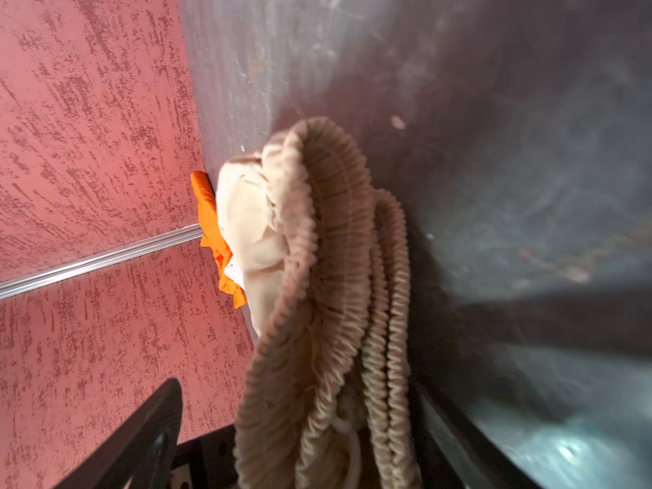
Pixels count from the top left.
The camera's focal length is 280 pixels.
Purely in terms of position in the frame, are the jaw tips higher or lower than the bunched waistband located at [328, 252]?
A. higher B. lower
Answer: B
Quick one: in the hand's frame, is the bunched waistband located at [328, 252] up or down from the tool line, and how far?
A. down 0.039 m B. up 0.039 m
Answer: B
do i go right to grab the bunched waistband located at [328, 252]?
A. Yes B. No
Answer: A
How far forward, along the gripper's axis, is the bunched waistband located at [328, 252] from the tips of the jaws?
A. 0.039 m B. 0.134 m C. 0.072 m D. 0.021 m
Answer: D
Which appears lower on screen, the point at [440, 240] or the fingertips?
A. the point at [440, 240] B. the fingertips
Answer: B
